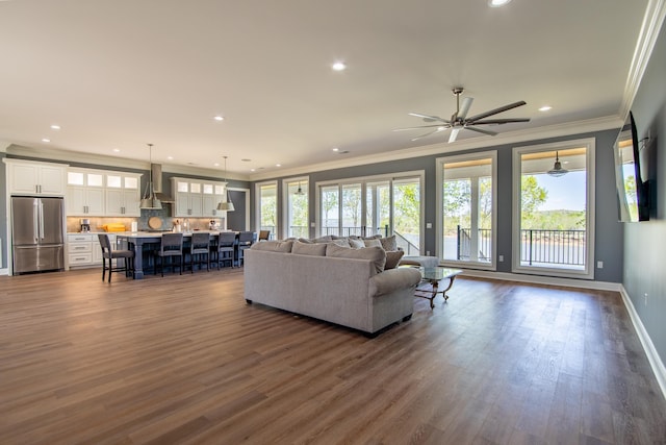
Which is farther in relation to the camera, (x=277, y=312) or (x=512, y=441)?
(x=277, y=312)

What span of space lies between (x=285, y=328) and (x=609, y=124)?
6025 mm

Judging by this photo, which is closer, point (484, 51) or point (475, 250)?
point (484, 51)

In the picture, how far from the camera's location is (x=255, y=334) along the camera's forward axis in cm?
341

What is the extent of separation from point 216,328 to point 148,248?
4.60m

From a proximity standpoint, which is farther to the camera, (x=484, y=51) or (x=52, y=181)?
(x=52, y=181)

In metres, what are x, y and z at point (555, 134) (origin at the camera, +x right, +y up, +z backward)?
(3.98, 1.57, -5.80)

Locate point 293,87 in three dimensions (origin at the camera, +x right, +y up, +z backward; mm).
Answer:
(-488, 1692, -4047)

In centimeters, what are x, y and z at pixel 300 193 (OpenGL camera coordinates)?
(-103, 92, -1016)

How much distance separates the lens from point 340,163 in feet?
29.7

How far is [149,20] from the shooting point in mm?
2689

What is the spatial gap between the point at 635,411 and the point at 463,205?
529 cm

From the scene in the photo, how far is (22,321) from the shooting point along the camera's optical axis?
3.79 meters

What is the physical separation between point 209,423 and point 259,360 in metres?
0.88

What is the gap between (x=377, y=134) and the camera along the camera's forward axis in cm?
636

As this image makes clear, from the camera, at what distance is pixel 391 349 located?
3.01m

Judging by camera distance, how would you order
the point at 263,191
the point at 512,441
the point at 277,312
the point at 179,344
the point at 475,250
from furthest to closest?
the point at 263,191 > the point at 475,250 > the point at 277,312 > the point at 179,344 > the point at 512,441

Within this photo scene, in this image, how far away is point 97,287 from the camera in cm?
576

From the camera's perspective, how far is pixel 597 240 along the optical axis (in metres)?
5.44

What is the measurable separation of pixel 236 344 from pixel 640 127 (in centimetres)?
472

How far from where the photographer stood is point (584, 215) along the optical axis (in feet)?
18.6

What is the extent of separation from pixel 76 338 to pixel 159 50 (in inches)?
118

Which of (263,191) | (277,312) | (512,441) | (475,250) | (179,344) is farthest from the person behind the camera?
(263,191)
